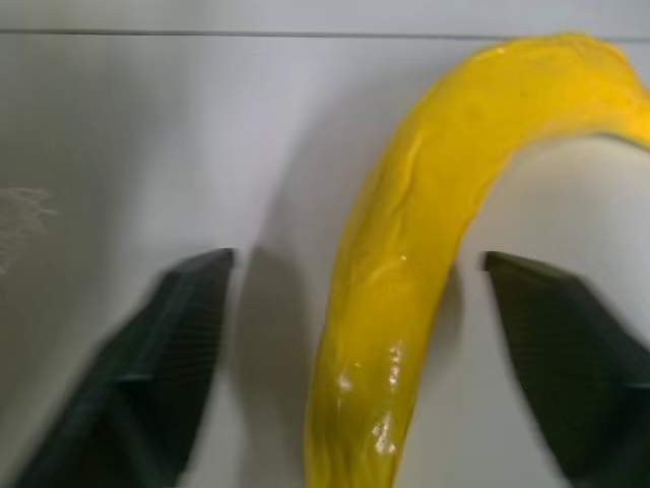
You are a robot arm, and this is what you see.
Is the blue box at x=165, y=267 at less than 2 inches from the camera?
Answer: I can't see the blue box here.
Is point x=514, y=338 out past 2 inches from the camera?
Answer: yep
